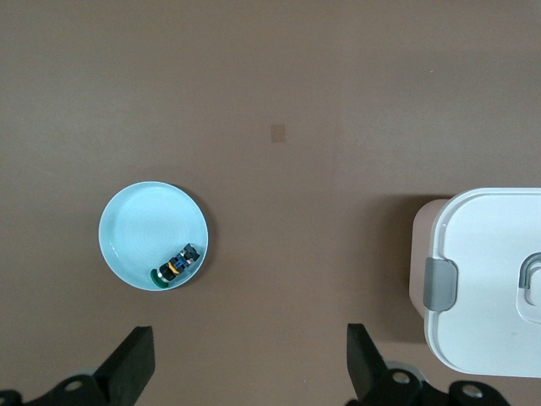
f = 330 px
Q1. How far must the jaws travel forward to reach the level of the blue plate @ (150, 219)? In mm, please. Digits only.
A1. 397

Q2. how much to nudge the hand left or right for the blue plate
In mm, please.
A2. left: 199

